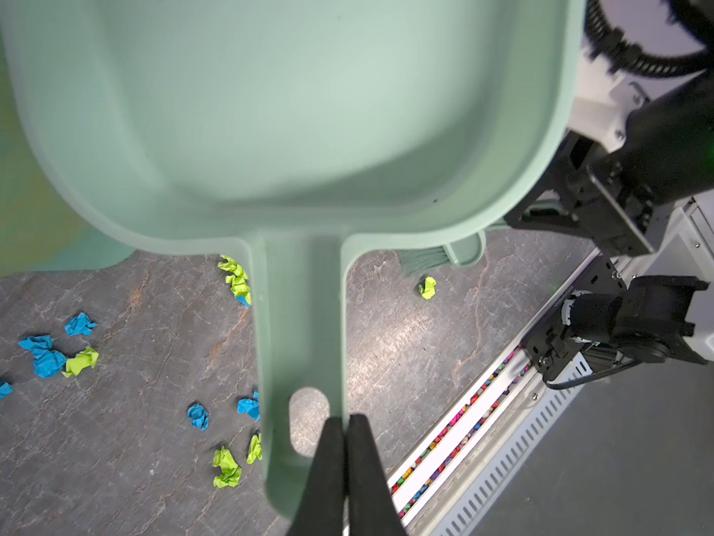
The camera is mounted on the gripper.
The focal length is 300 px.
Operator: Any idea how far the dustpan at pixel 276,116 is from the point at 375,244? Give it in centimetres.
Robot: 5.0 centimetres
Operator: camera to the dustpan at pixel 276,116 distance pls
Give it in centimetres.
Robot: 9.1 centimetres
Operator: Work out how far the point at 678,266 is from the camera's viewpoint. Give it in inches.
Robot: 21.3 inches
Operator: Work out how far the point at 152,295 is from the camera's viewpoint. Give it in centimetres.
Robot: 31.6 centimetres
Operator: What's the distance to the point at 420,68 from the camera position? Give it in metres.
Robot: 0.086 metres
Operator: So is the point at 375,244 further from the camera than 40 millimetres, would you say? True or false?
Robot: true
